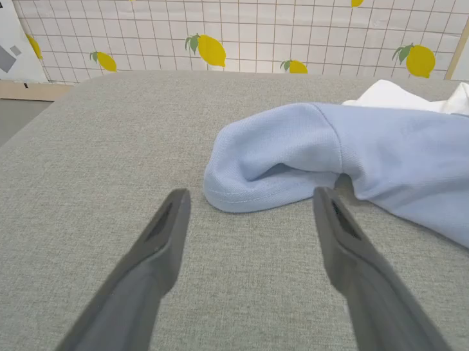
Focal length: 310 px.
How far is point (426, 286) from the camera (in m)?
0.19
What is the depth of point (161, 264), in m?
0.08
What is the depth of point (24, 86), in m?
1.07
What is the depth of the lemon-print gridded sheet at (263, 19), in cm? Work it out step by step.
True size ≈ 124.1 cm
Edge pixels: (20, 19), (467, 19)
Apparent size = 467 − 20 = 447 px
Distance = focal length × true size / apparent size = 310 × 124.1 / 447 = 86.1 cm
